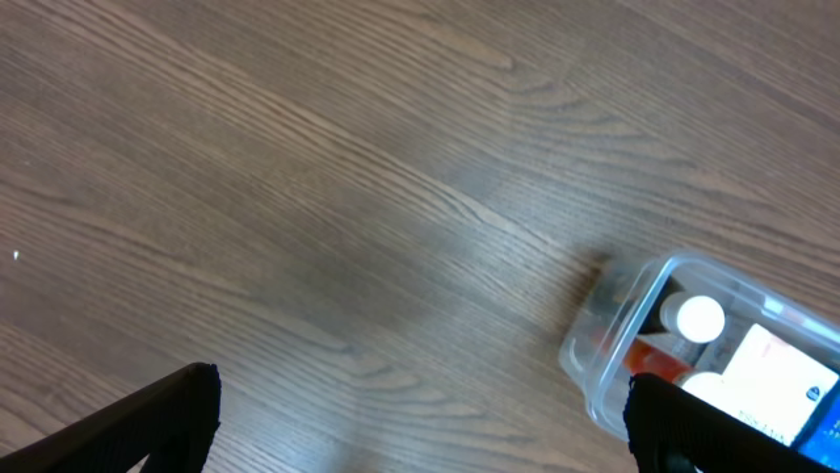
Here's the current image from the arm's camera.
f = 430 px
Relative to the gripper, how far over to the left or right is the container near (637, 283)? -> right: 15.1 centimetres
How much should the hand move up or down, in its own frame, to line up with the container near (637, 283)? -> down: 8.7 centimetres
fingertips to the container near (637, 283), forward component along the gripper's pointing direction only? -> 18.2 centimetres
